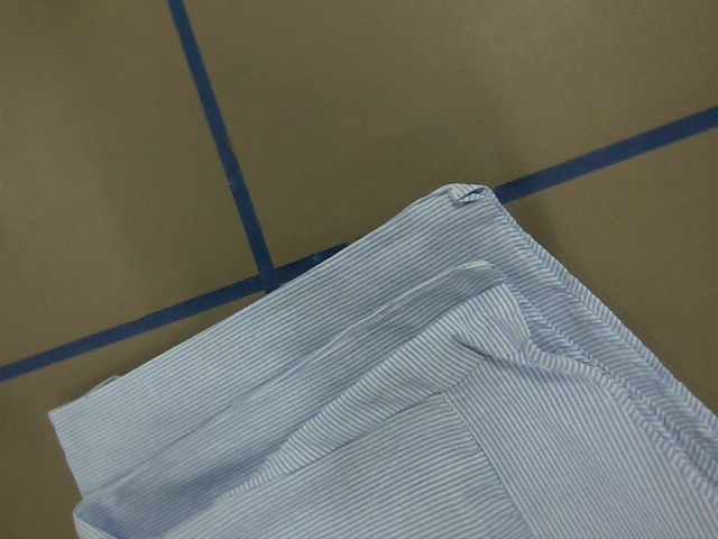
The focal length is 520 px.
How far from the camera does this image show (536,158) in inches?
10.43

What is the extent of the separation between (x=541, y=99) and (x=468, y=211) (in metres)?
0.07

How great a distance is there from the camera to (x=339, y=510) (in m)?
0.27

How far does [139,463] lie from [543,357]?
23.9 centimetres

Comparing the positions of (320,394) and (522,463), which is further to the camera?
(320,394)

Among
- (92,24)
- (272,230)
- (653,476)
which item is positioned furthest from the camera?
(92,24)

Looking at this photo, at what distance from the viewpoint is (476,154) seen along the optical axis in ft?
0.89

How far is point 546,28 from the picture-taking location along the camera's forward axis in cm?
26.3

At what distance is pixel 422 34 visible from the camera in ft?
0.91

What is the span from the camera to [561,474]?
0.809ft

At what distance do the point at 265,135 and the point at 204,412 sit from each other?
0.16 m

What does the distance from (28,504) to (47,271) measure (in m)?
0.15

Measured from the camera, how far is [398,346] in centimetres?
27.1

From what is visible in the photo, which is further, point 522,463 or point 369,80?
point 369,80

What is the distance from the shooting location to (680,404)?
0.785 ft

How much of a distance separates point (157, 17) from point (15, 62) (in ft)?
0.36

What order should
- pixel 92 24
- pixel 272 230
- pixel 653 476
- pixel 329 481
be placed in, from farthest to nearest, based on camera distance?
pixel 92 24, pixel 272 230, pixel 329 481, pixel 653 476

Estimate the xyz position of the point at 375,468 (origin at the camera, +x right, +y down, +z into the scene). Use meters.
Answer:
(0.008, 0.104, 0.268)

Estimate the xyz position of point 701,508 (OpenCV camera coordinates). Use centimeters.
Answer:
(15.5, 10.9, 23.3)

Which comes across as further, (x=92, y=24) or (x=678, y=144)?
(x=92, y=24)

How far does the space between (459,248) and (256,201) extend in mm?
120

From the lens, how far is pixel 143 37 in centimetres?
31.7

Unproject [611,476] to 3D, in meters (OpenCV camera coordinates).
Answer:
(0.118, 0.098, 0.242)
